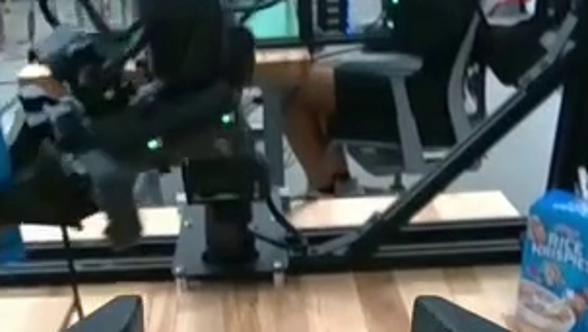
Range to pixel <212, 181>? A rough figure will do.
around 0.65 metres
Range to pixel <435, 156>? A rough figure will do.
around 1.64 metres
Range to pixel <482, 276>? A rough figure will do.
around 0.70 metres
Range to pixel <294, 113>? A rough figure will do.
around 1.78 metres
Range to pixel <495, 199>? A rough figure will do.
around 0.85 metres
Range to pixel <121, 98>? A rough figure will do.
around 0.41 metres
